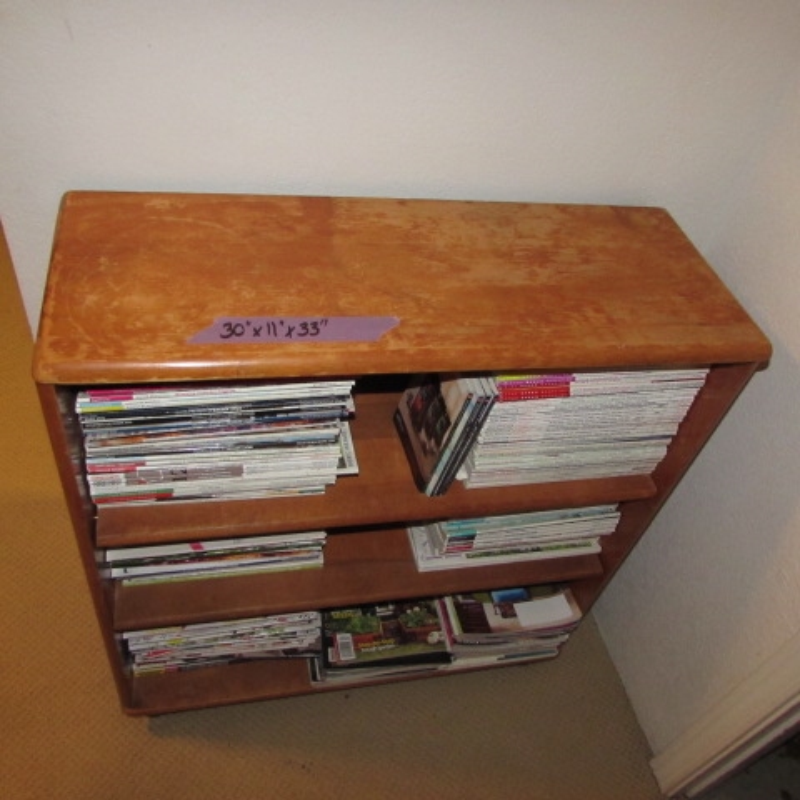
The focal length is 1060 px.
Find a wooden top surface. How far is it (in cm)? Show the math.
Position in the image: (374, 272)
Endpoints: (49, 282), (729, 292)
Apparent span = √((729 - 49)² + (292 - 282)²) = 680 px
Physical span ≈ 74.0 cm
Depth = focal length × physical span / apparent span = 1060 × 74.0 / 680 = 115.4 cm
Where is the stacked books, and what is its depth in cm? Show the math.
Position in the image: (214, 440)
Endpoints: (84, 447), (350, 437)
Apparent span = √((350 - 84)² + (447 - 437)²) = 266 px
Physical span ≈ 29.5 cm
Depth = focal length × physical span / apparent span = 1060 × 29.5 / 266 = 117.6 cm
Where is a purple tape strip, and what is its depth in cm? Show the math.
Position in the image: (292, 329)
Endpoints: (189, 340), (399, 320)
Apparent span = √((399 - 189)² + (340 - 320)²) = 211 px
Physical span ≈ 21.6 cm
Depth = focal length × physical span / apparent span = 1060 × 21.6 / 211 = 108.5 cm
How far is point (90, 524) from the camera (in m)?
1.197
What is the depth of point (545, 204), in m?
1.303
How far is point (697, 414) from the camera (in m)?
1.304
